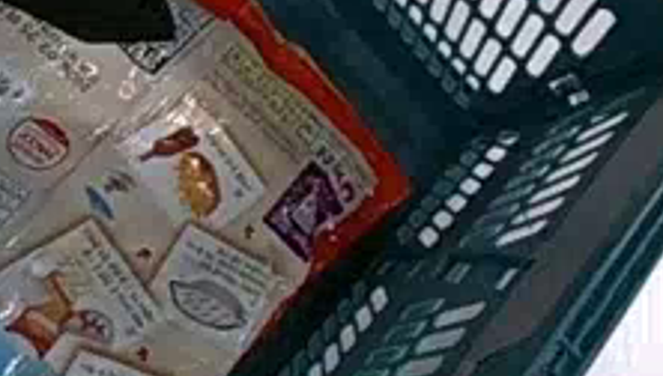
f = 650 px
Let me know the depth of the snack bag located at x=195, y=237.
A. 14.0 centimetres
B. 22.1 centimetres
B
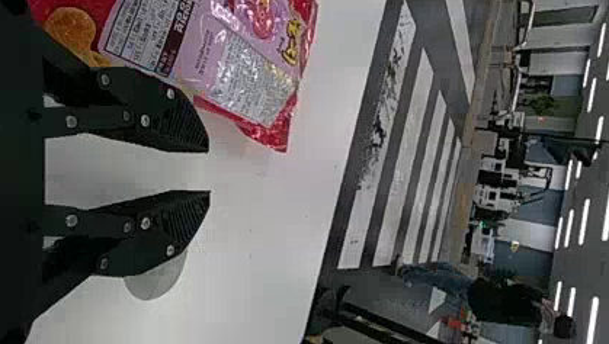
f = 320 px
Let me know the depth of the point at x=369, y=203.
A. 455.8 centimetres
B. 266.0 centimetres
B
